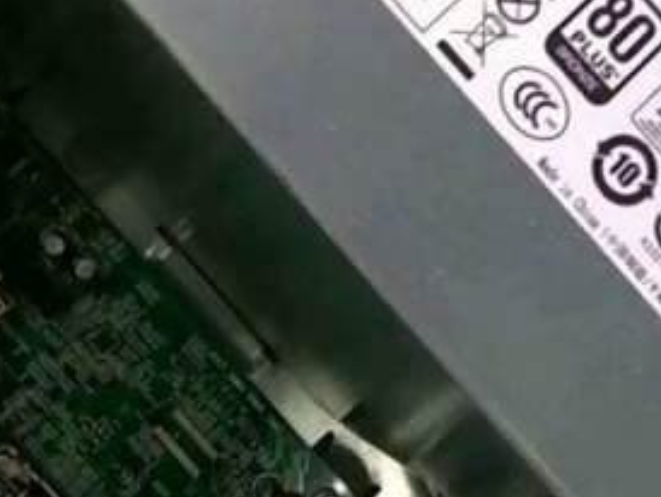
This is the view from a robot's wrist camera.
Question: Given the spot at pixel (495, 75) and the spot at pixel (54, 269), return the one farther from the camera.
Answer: The spot at pixel (54, 269)

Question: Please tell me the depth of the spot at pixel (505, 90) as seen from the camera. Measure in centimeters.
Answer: 9.4 cm

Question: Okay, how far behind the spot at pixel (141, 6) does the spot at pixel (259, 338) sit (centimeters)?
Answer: 15.1 cm

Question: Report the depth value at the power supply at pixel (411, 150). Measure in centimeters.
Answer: 9.1 cm

